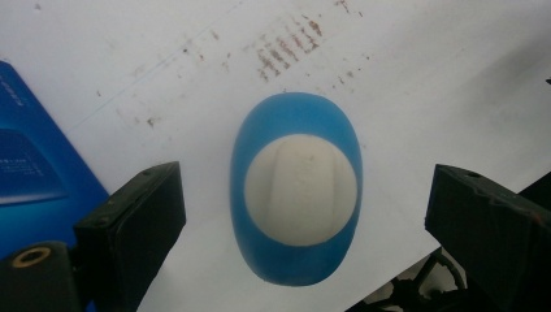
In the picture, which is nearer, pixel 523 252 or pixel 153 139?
pixel 523 252

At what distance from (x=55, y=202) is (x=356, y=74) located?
0.271 meters

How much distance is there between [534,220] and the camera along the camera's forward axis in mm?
59

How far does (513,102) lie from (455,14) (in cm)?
9.8

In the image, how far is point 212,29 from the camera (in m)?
0.265

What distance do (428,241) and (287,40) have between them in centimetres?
23.3

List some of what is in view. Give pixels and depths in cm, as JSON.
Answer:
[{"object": "white-capped blue plastic bottle", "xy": [300, 189], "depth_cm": 7.2}]

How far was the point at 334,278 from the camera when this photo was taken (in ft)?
0.893

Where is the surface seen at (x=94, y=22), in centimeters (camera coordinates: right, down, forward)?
(-17.4, -12.8, 26.8)

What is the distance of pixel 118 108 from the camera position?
27.0 centimetres

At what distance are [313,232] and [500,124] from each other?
27.9cm

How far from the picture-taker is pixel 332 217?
0.075m

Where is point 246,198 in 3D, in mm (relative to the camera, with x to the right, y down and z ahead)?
(-9, 12, 83)

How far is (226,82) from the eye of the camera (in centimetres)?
26.7

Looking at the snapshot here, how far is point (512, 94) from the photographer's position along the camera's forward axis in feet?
0.859

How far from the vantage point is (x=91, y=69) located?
26.9cm

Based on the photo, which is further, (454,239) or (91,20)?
(91,20)

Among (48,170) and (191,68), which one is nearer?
(48,170)
